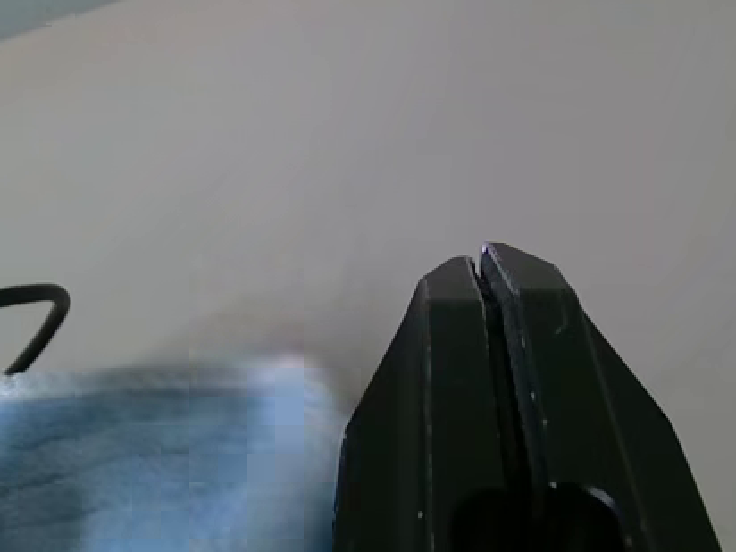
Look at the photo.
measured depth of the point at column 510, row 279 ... 79 mm
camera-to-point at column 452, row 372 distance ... 68 mm
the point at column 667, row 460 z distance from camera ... 62 mm
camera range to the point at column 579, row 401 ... 65 mm
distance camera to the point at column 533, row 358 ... 68 mm
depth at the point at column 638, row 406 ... 66 mm
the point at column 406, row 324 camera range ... 78 mm
